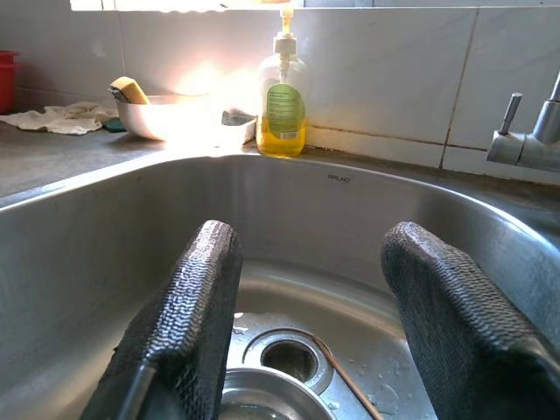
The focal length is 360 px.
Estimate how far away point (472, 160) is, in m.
0.440
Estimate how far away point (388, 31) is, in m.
0.435
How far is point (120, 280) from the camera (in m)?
0.413
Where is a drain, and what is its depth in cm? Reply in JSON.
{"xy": [286, 350], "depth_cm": 43.8}
